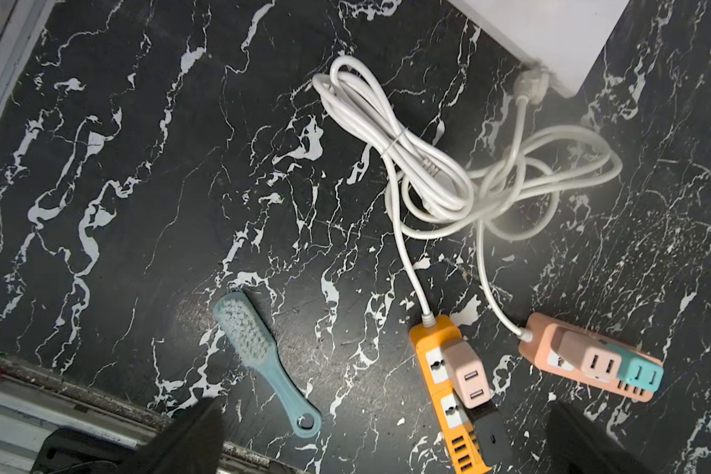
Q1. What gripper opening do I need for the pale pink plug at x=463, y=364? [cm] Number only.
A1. 3.1

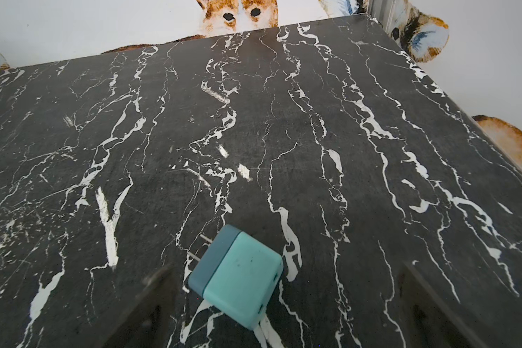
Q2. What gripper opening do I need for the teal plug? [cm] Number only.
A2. 4.9

